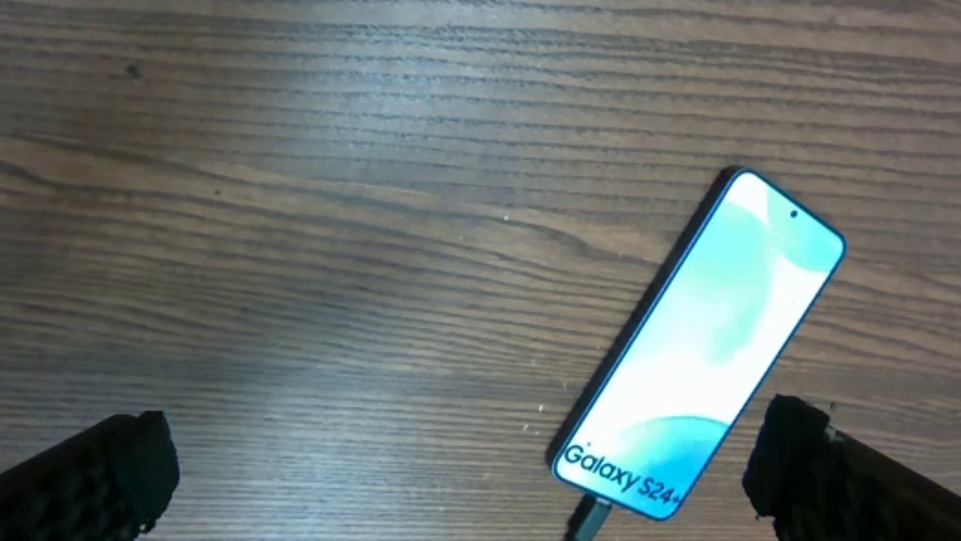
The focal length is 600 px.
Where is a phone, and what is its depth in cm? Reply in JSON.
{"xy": [756, 257], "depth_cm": 25.7}
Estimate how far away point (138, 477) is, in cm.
8.8
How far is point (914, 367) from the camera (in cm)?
31.1
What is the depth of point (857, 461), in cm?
7.2
